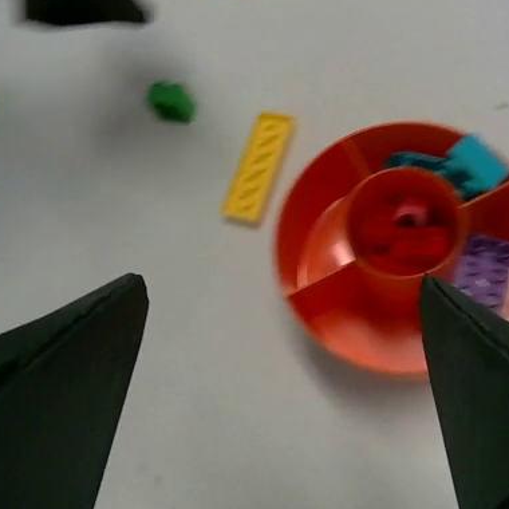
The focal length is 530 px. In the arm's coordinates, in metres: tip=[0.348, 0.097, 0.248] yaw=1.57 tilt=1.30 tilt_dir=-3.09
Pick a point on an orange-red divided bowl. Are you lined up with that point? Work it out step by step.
Orange-red divided bowl: at (352, 302)
Going straight down, the gripper lands at: (354, 388)
Error right in the picture ≈ 0.003 m
Error up in the picture ≈ 0.053 m
Picture right, in the arm's axes = (cos(yaw), sin(yaw)) = (cos(1.57), sin(1.57)) = (0.001, 1.000)
Picture up, in the arm's axes = (-sin(yaw), cos(yaw)) = (-1.000, 0.001)
Move = error right × picture right + error up × picture up = 0.003 × (0.001, 1.000) + 0.053 × (-1.000, 0.001) = (-0.053, 0.003) m
New position = tip + move = (0.348, 0.097) + (-0.053, 0.003) = (0.295, 0.100) m
Length of the move = √((-0.053)² + 0.003²) = 0.053 m
Lined up (within 0.02 m)? 0.053 ≥ 0.02, so no
